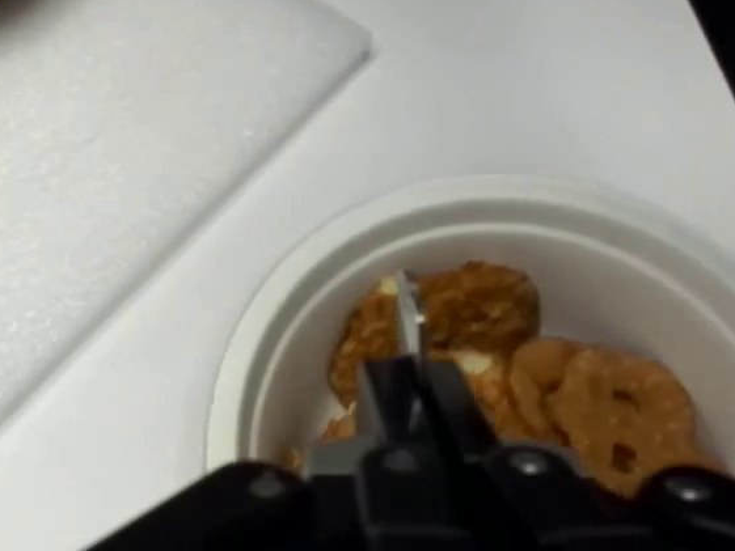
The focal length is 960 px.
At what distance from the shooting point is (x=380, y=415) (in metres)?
0.15

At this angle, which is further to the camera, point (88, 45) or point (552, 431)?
point (88, 45)

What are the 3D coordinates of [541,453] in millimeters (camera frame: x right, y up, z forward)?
(23, -24, 134)

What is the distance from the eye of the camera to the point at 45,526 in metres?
0.26

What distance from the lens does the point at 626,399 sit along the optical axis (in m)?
0.27

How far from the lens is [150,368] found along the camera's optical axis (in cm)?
29.1

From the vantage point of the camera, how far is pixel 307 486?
0.401ft

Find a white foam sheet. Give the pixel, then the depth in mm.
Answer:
(38, 191), 306 mm

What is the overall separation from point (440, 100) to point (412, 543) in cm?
26.9

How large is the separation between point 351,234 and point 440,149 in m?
0.10

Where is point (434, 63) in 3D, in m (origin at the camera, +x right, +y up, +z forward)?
(0.023, 0.077, 0.362)

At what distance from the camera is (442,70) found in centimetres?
36.1

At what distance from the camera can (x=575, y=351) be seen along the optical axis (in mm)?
274

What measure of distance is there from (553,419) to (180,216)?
13.4 centimetres

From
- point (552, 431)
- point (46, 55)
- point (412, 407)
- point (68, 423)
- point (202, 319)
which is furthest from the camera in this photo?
point (46, 55)

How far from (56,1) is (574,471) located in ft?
0.93

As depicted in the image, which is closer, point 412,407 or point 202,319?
point 412,407

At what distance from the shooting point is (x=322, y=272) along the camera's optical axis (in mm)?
251
